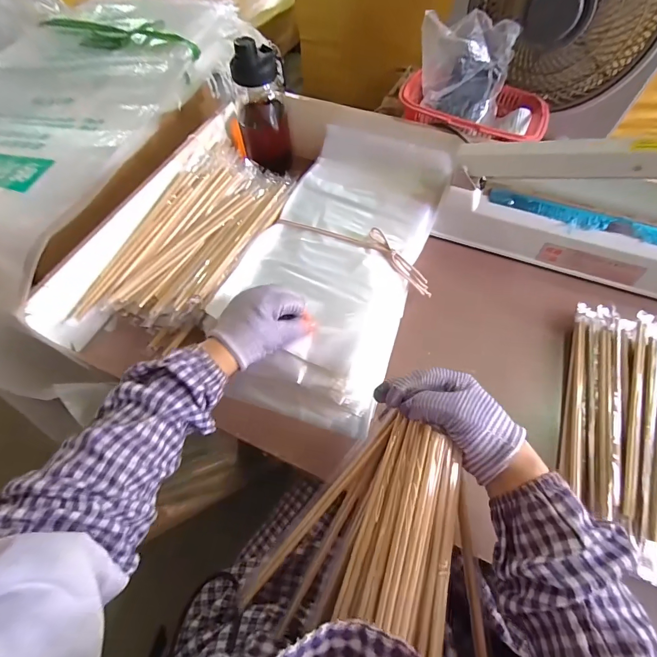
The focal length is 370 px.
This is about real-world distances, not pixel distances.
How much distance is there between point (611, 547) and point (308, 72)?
1.09 m

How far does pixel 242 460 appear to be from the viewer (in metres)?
0.82

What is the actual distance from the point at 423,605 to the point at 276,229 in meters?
0.47

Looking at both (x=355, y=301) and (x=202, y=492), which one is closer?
(x=355, y=301)

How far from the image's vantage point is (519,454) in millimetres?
290

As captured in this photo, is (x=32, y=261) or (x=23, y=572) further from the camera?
(x=32, y=261)

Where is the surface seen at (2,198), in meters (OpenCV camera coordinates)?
(-0.402, -0.160, 0.454)

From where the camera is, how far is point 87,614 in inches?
9.34

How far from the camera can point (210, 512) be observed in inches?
32.12

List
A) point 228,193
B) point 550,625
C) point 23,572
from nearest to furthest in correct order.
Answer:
point 23,572
point 550,625
point 228,193

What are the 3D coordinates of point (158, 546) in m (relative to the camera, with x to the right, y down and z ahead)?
(-0.364, 0.467, 0.790)

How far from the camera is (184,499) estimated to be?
80.9 centimetres

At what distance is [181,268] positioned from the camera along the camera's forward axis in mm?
499

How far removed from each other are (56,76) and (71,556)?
2.508 ft

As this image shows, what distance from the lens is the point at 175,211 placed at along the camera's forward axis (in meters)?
0.52

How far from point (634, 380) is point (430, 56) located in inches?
20.81

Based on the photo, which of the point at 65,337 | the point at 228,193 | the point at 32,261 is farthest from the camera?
the point at 228,193

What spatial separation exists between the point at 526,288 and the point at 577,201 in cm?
12.7

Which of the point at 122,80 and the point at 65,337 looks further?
the point at 122,80

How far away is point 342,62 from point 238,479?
3.320ft

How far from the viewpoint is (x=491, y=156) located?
48.9cm

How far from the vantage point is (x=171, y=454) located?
353 millimetres

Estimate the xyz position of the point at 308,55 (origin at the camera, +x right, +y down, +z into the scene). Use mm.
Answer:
(-49, -679, 915)
